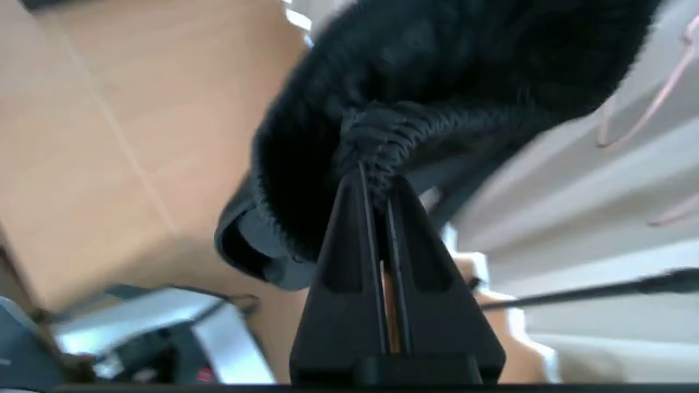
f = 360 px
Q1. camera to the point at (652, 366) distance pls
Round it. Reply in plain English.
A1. About 90 cm from the camera.

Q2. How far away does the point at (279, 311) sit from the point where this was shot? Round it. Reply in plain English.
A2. That's 115 cm.

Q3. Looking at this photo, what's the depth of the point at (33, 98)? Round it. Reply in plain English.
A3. 123 cm or so.

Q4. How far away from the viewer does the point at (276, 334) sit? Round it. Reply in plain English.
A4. About 113 cm.

